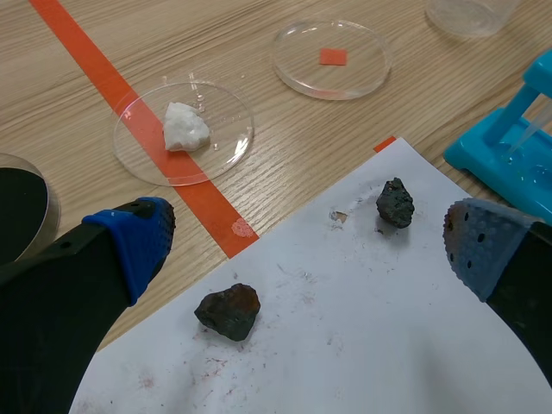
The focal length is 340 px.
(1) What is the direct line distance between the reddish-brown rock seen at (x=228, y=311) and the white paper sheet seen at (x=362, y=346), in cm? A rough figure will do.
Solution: Looks like 6 cm.
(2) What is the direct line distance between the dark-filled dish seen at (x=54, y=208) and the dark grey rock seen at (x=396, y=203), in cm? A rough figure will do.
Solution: Looks like 19 cm.
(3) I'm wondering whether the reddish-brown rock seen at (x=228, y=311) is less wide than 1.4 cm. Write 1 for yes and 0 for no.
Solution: 0
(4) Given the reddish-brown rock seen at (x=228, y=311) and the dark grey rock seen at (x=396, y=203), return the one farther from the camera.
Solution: The dark grey rock, by depth.
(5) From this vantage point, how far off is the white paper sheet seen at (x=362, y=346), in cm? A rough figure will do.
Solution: The depth is 16 cm.
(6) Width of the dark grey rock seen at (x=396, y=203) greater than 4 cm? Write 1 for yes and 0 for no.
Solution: 0
